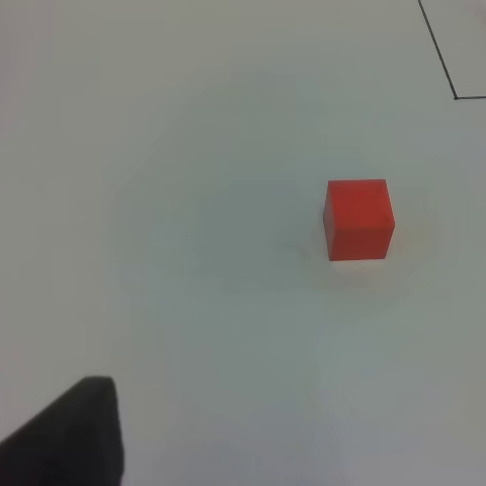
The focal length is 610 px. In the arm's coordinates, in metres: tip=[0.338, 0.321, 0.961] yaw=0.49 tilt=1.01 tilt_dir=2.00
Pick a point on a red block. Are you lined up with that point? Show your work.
Red block: pixel (359, 218)
Where the gripper would land if it went straight down: below the image
Offset right in the image ~ 0.053 m
Offset up in the image ~ 0.191 m
Image right, in the arm's axes = (cos(yaw), sin(yaw)) = (cos(0.49), sin(0.49)) = (0.882, 0.471)
Image up, in the arm's axes = (-sin(yaw), cos(yaw)) = (-0.471, 0.882)
Move = offset right * image right + offset up * image up = 0.053 * (0.882, 0.471) + 0.191 * (-0.471, 0.882) = (-0.043, 0.193) m
New position = tip + move = (0.338, 0.321) + (-0.043, 0.193) = (0.295, 0.514) m
Length of the move = sqrt((-0.043)**2 + 0.193**2) = 0.198 m
Lined up (within 0.02 m)? 0.198 >= 0.02, so no
